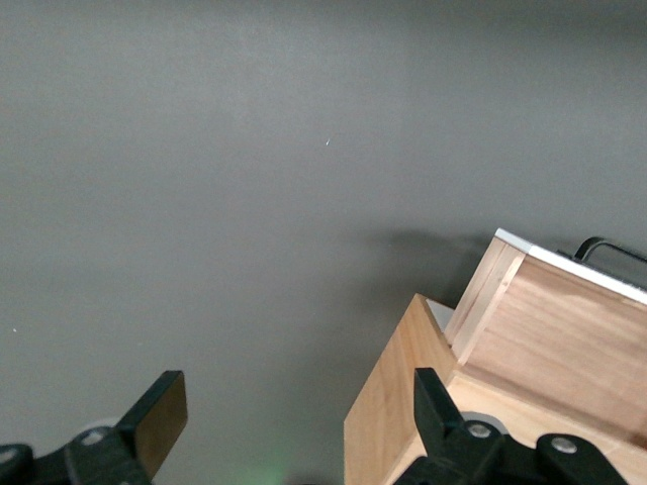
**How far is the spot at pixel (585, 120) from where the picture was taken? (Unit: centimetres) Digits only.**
50.8

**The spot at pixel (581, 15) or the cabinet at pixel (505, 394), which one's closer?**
cabinet at pixel (505, 394)

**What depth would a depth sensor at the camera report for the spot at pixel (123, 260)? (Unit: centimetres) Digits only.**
58.7

